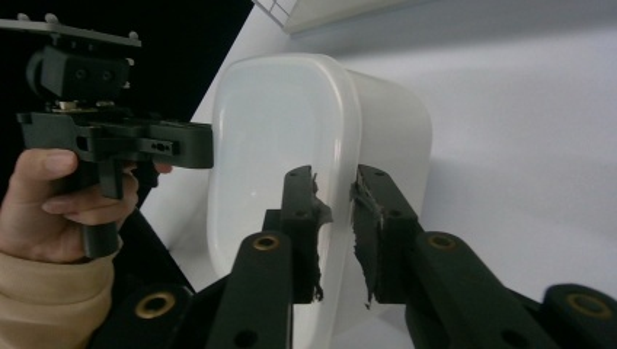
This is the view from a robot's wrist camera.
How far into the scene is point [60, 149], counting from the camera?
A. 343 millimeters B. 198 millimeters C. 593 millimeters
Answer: B
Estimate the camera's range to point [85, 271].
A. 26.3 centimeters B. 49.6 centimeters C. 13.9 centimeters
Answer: A
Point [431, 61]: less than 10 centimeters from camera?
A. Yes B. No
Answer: B
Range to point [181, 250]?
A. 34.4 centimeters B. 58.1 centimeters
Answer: A
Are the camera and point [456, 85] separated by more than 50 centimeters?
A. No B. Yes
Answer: A
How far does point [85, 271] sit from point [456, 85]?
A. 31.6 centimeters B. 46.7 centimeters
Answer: A
